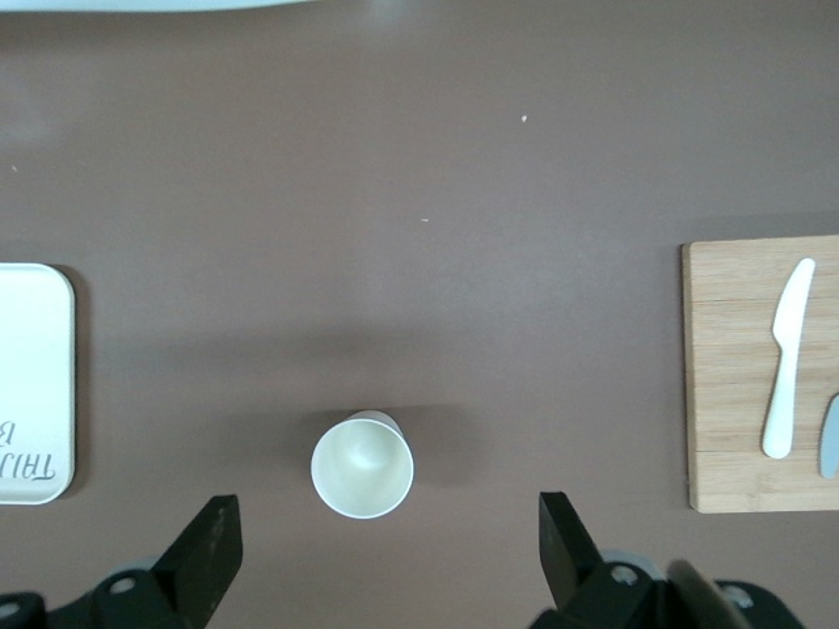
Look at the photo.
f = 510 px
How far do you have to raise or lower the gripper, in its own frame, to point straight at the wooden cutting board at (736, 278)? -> up 2.4 in
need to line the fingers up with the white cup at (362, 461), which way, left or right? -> left
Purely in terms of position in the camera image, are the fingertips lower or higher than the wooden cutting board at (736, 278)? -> lower
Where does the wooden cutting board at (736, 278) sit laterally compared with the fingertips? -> right 11.2 in
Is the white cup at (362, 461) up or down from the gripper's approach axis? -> down
